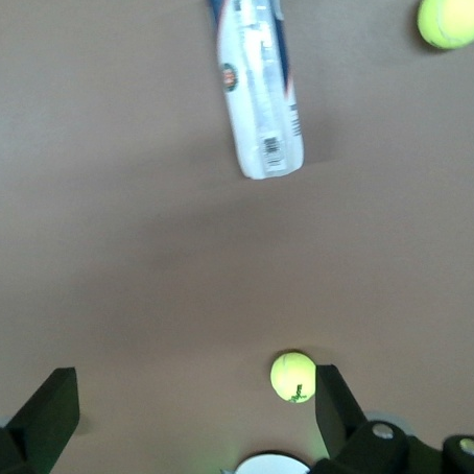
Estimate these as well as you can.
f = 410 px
To line up with the can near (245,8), the gripper must shift right.
The gripper's vertical error to the can, expressed in its own frame, is 24.8 centimeters up.
Counting only the direction the gripper points, the can is ahead of the jaw tips by 27.1 centimeters.
